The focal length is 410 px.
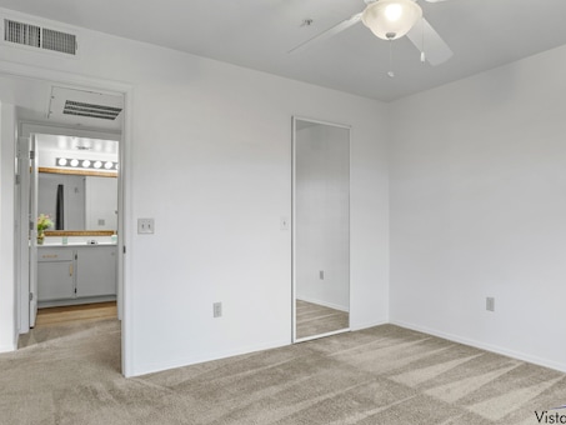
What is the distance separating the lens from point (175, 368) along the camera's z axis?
10.0 ft

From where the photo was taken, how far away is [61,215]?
19.6 ft

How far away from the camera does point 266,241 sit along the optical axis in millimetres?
3570

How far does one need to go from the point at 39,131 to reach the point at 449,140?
13.6ft

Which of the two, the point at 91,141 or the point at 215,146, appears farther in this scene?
the point at 91,141

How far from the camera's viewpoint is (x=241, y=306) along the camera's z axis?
135 inches

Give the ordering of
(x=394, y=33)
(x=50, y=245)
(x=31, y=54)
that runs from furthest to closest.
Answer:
(x=50, y=245)
(x=31, y=54)
(x=394, y=33)

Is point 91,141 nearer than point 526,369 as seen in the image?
No

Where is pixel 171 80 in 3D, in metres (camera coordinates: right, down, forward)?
(-0.85, -1.00, 3.14)

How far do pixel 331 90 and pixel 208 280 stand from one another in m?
2.19

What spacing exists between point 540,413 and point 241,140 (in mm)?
2808

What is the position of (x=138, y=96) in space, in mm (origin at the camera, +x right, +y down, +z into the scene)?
(-1055, -840, 3006)

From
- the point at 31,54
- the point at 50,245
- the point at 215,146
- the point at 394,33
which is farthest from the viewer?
the point at 50,245

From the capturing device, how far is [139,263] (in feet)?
9.75

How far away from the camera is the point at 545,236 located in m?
3.07

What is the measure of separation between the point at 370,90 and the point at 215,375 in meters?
2.97

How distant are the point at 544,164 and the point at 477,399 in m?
1.84

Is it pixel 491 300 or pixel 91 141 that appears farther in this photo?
pixel 91 141

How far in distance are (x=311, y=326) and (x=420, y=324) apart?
1.13 m

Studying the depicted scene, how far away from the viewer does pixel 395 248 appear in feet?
14.2

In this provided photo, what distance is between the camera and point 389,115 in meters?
4.46

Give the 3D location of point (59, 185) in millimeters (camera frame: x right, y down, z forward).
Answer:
(-3301, -392, 6061)

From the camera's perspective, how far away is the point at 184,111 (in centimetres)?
318
